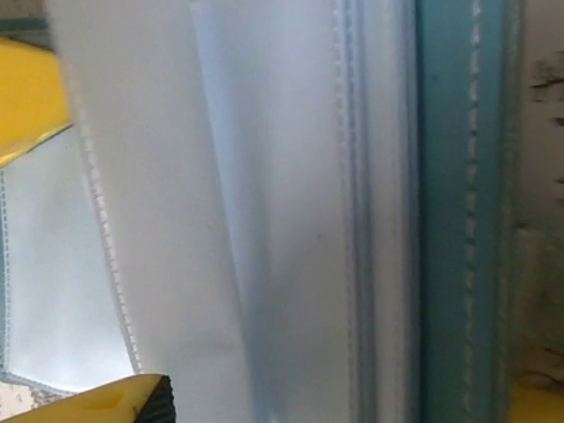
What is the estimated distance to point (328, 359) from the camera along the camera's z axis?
0.292 feet

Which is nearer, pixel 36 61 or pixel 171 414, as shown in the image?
pixel 171 414

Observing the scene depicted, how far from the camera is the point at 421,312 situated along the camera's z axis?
73 millimetres

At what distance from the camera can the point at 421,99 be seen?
67 millimetres

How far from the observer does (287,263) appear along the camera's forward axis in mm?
94

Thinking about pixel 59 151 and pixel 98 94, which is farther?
pixel 59 151

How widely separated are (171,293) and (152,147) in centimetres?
2.6

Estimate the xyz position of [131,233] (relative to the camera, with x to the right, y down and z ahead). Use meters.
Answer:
(-0.027, 0.004, 0.095)

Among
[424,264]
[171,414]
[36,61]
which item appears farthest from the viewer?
[36,61]

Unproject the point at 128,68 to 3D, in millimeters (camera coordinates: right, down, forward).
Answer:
(-26, -24, 90)

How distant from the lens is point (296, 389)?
0.098m

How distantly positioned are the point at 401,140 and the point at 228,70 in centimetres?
4.4

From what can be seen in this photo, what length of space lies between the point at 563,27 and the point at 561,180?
0.074 feet

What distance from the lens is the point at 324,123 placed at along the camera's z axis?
8.0 centimetres

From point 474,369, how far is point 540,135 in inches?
1.48

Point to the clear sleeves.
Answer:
(264, 181)

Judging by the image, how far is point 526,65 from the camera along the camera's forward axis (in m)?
0.080

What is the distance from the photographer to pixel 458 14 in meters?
0.060
